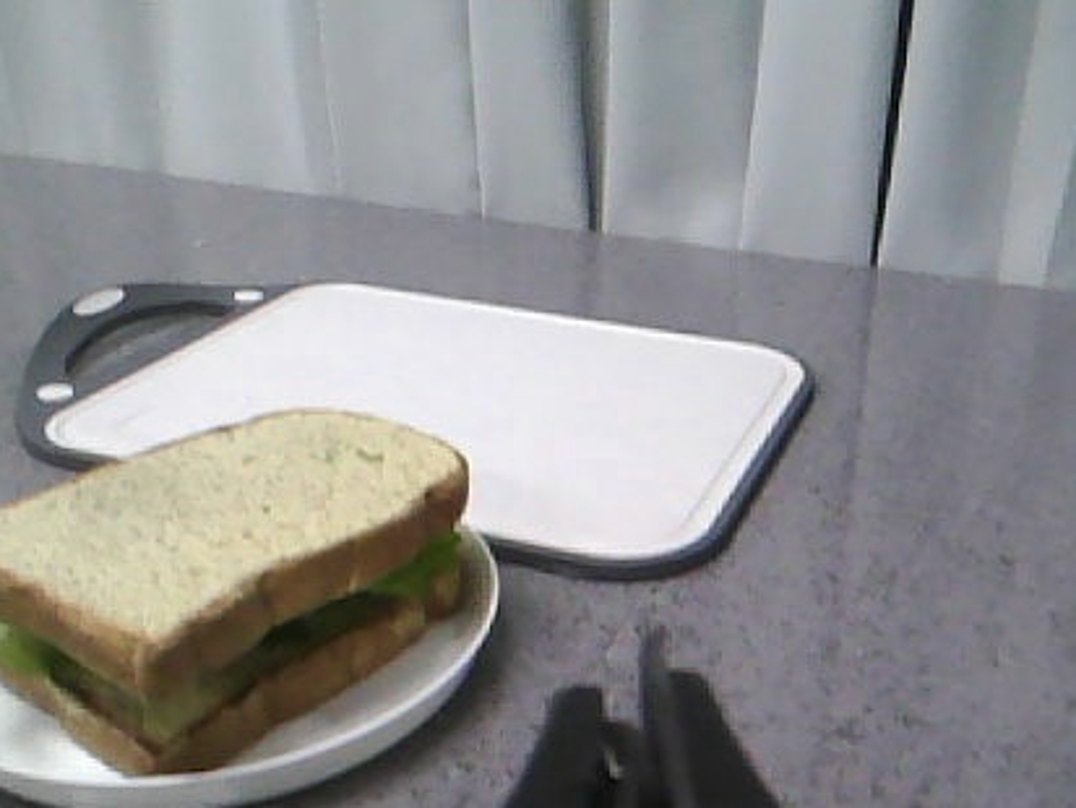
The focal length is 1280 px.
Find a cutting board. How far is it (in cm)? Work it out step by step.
Location: (621, 444)
Edges: (29, 361), (761, 472)
Size in the image = sqrt((761 - 29)^2 + (472 - 361)^2) = 740 px
Real size: about 35.8 cm
Distance from the camera = focal length * real size / size in the image = 1280 * 35.8 / 740 = 61.9 cm
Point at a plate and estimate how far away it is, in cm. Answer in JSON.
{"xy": [1, 733], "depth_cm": 38.7}
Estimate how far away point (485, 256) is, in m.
0.832
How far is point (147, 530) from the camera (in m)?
0.379
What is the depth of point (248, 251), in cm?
82.9
